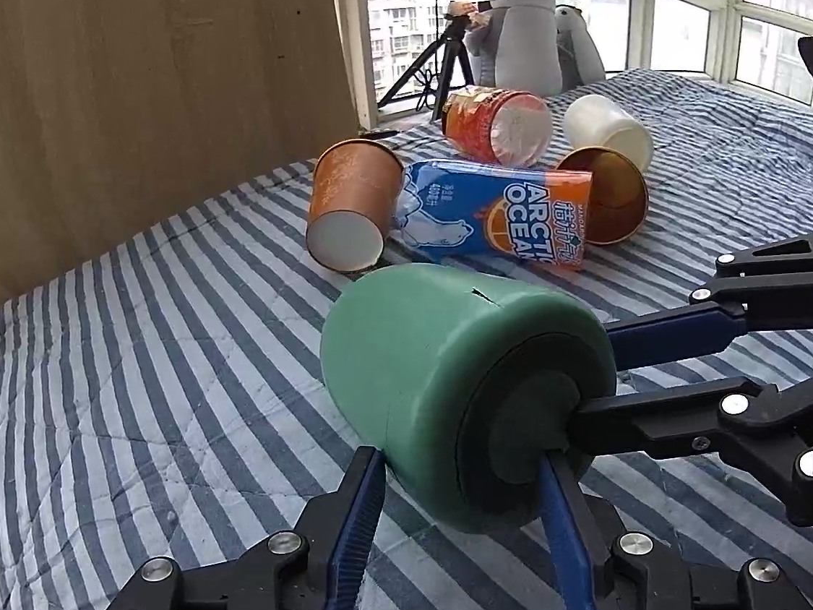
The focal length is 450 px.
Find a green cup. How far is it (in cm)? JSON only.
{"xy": [444, 368], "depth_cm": 10.4}
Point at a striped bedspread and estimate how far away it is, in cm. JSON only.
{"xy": [98, 424], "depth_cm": 19.0}
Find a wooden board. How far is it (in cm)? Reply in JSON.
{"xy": [120, 76], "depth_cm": 30.3}
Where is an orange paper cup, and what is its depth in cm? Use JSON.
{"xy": [351, 207], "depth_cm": 25.9}
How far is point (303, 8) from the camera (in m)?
0.403
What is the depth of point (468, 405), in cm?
10.5
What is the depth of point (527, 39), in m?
0.629
